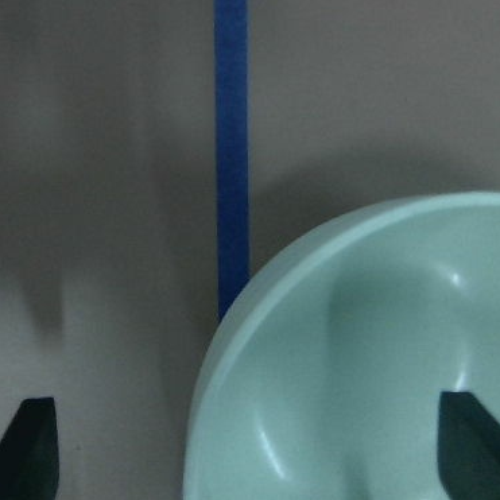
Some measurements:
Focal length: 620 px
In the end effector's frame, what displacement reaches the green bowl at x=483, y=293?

right: 76 millimetres, then up: 20 millimetres, then forward: 36 millimetres

